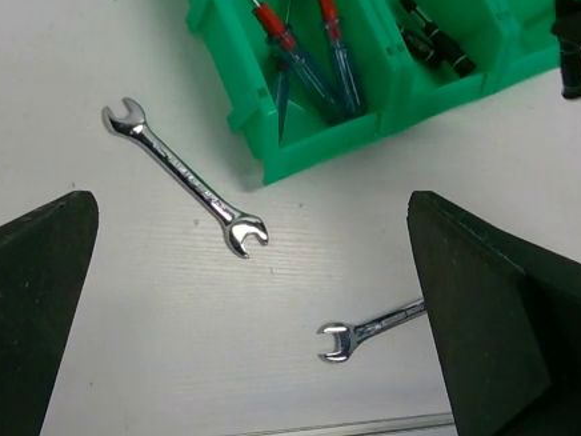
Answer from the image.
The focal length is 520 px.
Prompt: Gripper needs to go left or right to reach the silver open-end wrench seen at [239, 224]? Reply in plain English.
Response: Relative to the end effector, the silver open-end wrench seen at [239, 224] falls on the left.

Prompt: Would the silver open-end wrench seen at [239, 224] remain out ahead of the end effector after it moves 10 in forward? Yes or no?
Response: no

